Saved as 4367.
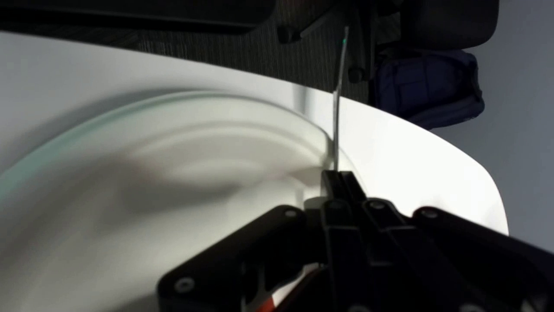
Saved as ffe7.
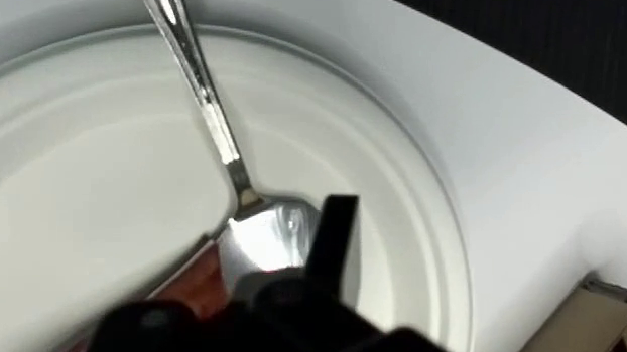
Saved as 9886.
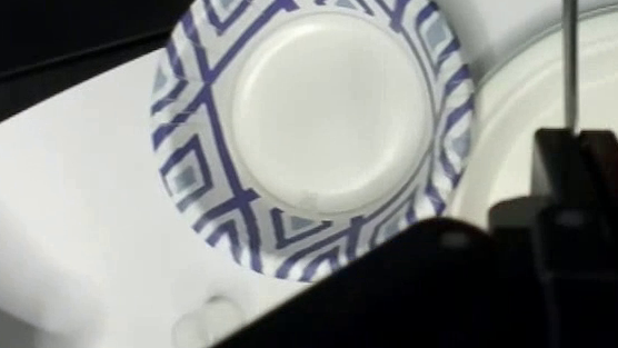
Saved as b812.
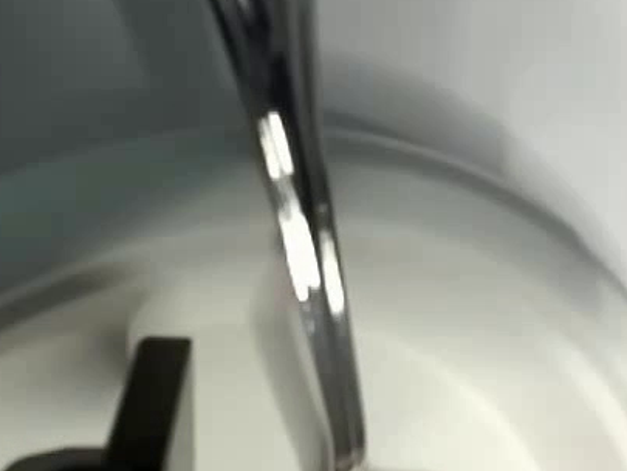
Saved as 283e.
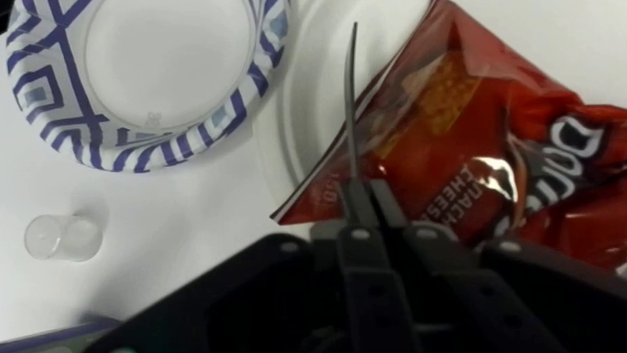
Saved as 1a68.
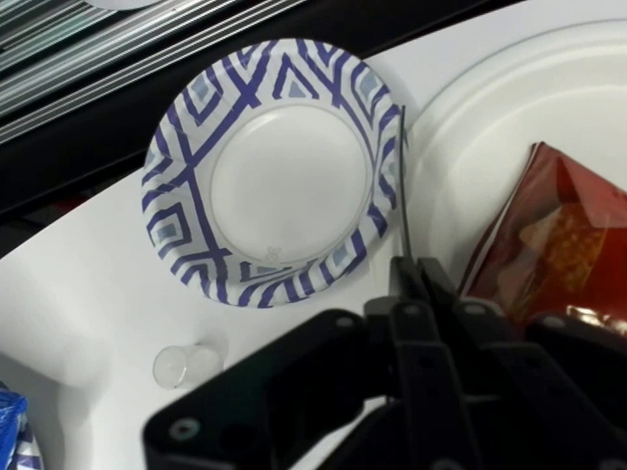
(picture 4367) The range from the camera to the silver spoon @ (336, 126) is 201 mm.
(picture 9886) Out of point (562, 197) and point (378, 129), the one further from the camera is point (378, 129).
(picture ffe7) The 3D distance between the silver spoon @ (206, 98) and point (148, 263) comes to 61 mm.
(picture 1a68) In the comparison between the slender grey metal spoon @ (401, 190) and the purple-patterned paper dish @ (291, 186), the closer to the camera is the slender grey metal spoon.
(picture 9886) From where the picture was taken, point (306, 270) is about 371 mm away.
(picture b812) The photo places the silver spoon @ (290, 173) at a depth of 176 mm.
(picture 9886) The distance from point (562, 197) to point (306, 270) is 244 mm.
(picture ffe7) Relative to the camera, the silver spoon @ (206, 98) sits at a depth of 264 mm.
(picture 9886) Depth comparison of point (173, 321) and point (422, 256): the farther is point (173, 321).
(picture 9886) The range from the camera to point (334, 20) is 399 mm.
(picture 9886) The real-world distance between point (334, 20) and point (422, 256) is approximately 297 mm.
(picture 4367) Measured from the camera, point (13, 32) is 111 mm away.
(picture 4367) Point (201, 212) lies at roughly 163 mm from the camera.
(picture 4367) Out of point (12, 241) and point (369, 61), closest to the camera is point (12, 241).
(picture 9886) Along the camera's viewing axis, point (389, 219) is 369 mm out.
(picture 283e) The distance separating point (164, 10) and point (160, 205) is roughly 110 mm.
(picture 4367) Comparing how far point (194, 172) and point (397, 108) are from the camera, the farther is point (397, 108).
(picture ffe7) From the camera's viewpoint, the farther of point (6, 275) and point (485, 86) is point (485, 86).
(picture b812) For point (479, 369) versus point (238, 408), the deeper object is point (479, 369).
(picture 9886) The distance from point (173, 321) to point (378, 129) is 142 mm.
